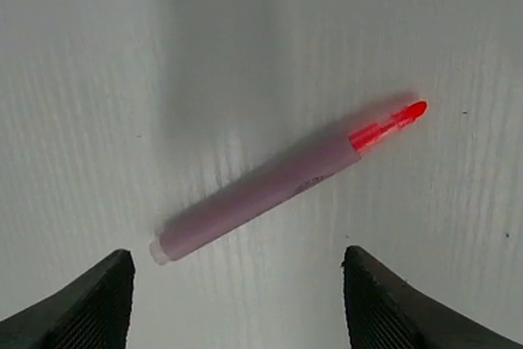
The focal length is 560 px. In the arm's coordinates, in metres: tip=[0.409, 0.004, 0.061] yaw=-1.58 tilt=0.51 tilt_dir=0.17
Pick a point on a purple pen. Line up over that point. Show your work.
Purple pen: pixel (230, 209)
Spot straight below the gripper: (249, 192)
Error right in the image ≈ -0.007 m
Error up in the image ≈ -0.006 m
Image right, in the arm's axes = (cos(yaw), sin(yaw)) = (cos(-1.58), sin(-1.58)) = (-0.009, -1.000)
Image up, in the arm's axes = (-sin(yaw), cos(yaw)) = (1.000, -0.009)
Move = error right * image right + error up * image up = -0.007 * (-0.009, -1.000) + (-0.006) * (1.000, -0.009) = (-0.006, 0.007) m
Goal = tip + move = (0.409, 0.004) + (-0.006, 0.007) = (0.403, 0.011) m
Distance to move = sqrt((-0.006)^2 + 0.007^2) = 0.009 m
Lined up before the move (within 0.02 m)? 0.009 < 0.02, so yes
